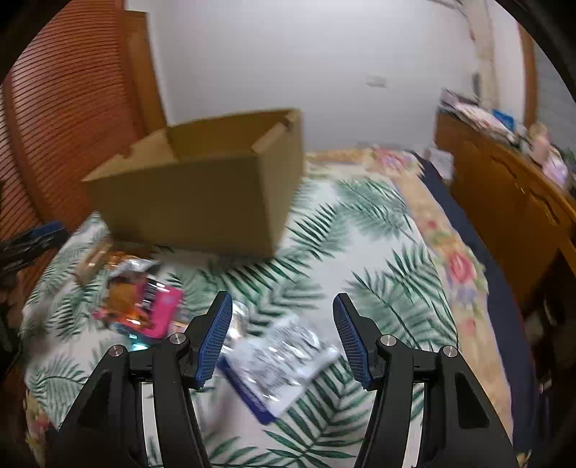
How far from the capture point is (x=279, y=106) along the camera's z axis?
1.693 metres

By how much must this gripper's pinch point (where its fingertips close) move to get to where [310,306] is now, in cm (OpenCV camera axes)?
(2.6, 2.7, 7.0)

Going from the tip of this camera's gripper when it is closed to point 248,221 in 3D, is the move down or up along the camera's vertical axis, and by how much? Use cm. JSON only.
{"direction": "up", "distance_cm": 5.3}

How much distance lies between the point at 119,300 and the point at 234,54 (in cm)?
202.9

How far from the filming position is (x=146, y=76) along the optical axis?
4.295ft

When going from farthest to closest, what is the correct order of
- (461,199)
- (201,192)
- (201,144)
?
(461,199) > (201,144) > (201,192)

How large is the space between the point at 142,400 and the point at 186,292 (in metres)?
0.130

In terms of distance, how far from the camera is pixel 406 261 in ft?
0.735

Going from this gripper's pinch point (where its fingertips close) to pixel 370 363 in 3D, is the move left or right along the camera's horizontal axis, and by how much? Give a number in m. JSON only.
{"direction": "right", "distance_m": 0.032}

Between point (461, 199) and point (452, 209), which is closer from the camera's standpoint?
point (452, 209)

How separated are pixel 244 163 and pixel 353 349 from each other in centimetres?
15.4

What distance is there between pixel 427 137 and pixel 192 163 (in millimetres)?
2229

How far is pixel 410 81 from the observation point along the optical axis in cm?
130.0

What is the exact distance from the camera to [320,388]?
0.141m

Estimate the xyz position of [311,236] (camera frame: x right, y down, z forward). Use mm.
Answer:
(37, -3, 274)

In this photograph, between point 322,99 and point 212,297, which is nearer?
point 212,297

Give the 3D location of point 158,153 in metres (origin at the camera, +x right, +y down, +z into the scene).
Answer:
(-0.263, -0.182, 0.397)

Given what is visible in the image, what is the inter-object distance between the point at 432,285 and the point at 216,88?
2123mm

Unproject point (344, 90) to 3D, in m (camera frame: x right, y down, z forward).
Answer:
(0.523, -1.241, 1.508)

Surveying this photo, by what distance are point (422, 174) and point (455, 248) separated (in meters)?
0.562

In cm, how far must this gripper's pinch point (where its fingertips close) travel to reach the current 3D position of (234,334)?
8.0

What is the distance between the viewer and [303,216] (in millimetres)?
306

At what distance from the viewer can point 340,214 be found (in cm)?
30.2

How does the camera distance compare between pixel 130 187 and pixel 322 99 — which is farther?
pixel 322 99

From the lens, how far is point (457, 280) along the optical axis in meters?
0.466

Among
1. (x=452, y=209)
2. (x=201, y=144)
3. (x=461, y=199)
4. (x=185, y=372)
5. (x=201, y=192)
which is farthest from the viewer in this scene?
(x=461, y=199)

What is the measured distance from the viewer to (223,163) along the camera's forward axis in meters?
0.176
